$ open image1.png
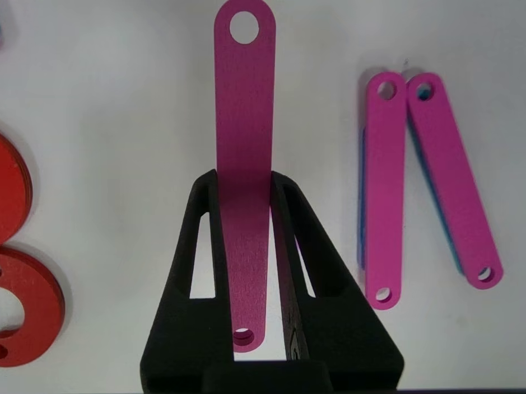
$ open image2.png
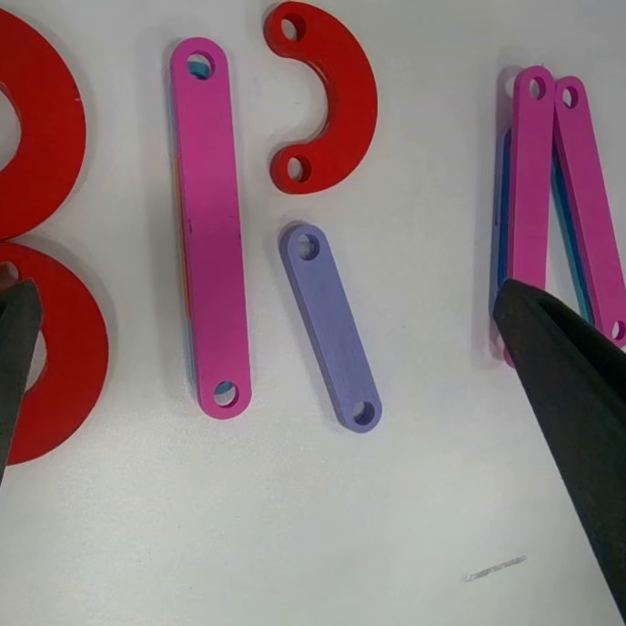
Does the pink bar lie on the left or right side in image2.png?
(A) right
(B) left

B

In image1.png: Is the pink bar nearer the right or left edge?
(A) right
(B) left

A

